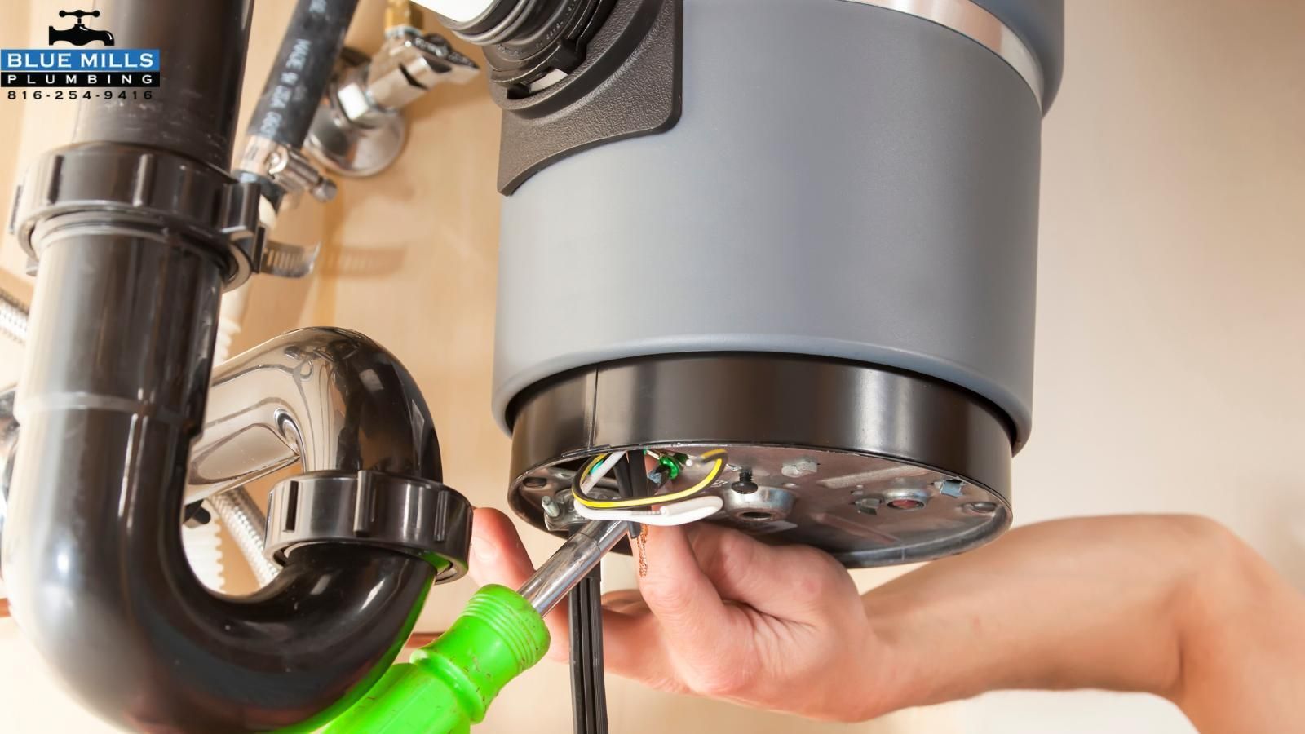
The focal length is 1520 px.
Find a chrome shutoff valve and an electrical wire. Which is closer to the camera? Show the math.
Chrome shutoff valve: at (382, 99), depth ≈ 77.1 cm
Electrical wire: at (637, 501), depth ≈ 45.8 cm
Comparison: 45.8 < 77.1
Closer to the camera: electrical wire
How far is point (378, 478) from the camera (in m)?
0.430
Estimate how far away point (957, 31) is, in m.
0.465
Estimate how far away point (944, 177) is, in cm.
45.4
